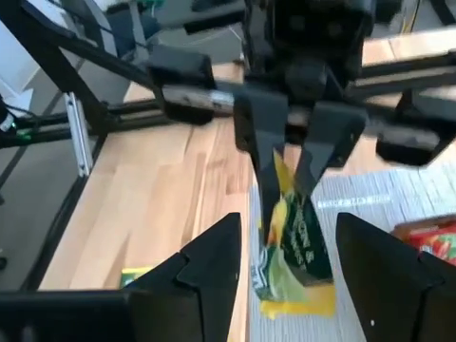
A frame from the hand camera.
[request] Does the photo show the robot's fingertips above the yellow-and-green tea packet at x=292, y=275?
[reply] Yes.
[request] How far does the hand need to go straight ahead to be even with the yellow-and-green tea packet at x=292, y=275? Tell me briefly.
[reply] Approx. 6 mm.
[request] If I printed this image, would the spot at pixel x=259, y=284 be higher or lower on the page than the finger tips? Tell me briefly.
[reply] In the image, the spot at pixel x=259, y=284 appears lower than the finger tips.
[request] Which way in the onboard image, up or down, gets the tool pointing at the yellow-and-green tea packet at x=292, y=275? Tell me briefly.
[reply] Down, in the camera frame.
